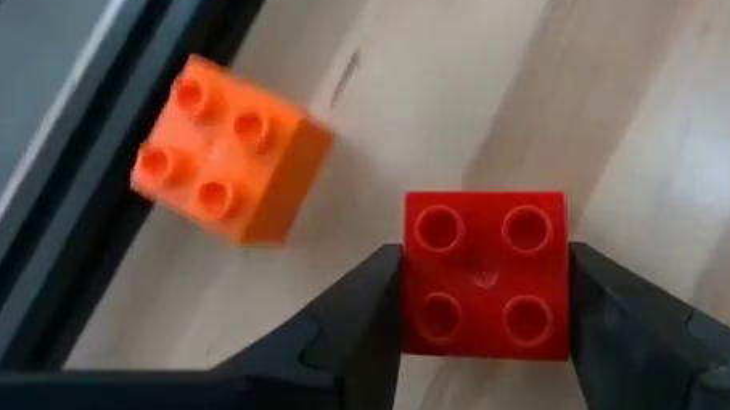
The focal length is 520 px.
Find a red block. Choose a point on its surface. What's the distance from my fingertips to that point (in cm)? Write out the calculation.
Where the fingertips would meet: at (487, 270), depth ≈ 11.0 cm
Red block: at (484, 237), depth ≈ 9.5 cm
Forward = object depth − fingertip depth = 9.5 − 11.0 = -1.5 cm
Right of the fingertips ≈ -0.2 cm
Down from the fingertips ≈ -0.9 cm
Total distance = √(forward² + right² + down²) = √((-1.5)² + (-0.2)² + (-0.9)²) = 1.8 cm
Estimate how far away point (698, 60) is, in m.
0.113
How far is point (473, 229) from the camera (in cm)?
9.6
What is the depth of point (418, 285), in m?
0.096
